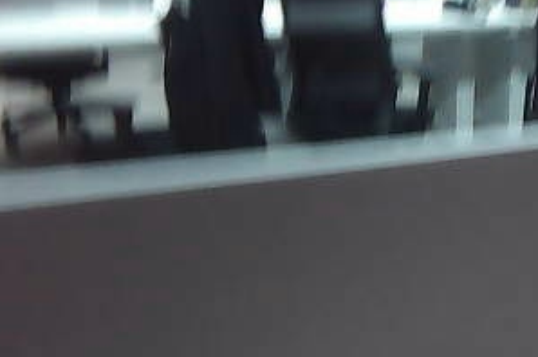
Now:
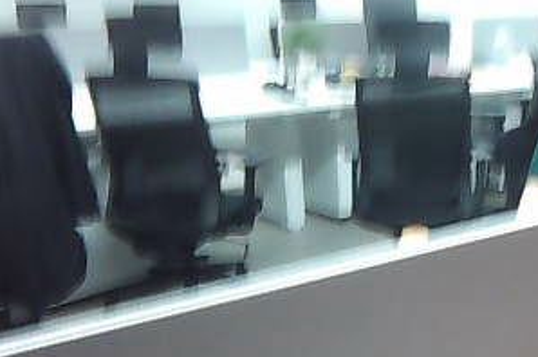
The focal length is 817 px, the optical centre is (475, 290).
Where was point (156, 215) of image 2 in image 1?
[332, 125]
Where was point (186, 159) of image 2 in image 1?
[365, 71]
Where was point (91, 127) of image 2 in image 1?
[278, 33]
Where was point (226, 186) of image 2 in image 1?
[400, 99]
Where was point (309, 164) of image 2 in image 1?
[481, 86]
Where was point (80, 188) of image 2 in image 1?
[266, 87]
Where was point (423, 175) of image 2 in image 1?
out of view
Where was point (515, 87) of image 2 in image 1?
out of view
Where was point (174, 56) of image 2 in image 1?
out of view
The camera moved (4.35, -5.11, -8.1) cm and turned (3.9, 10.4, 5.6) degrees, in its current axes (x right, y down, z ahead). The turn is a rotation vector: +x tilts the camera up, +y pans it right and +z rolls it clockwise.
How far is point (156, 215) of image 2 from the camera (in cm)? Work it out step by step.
Match in image 1: (332, 125)
Lens distortion: small
Without the rotation = (332, 125) rotated by (-3.9, -10.4, -5.6) degrees = (161, 198)
Shift in y = 198 - 215 = -17 px
Pixels from centre = 198 - 290 = -92 px
Depth = (focal length * move down - pixels from centre * move ahead) / shift = (817 * (-5.11) - (-92) * (-8.1)) / (-17) = (-4174.87 - 745.2) / (-17) = -4920.07 / (-17) = 289.4 cm
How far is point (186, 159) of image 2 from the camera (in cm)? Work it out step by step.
Match in image 1: (365, 71)
Lens distortion: small
Without the rotation = (365, 71) rotated by (-3.9, -10.4, -5.6) degrees = (192, 141)
Shift in y = 141 - 159 = -18 px
Pixels from centre = 141 - 290 = -149 px
Depth = (focal length * move down - pixels from centre * move ahead) / shift = (817 * (-5.11) - (-149) * (-8.1)) / (-18) = (-4174.87 - 1206.9) / (-18) = -5381.77 / (-18) = 299.0 cm
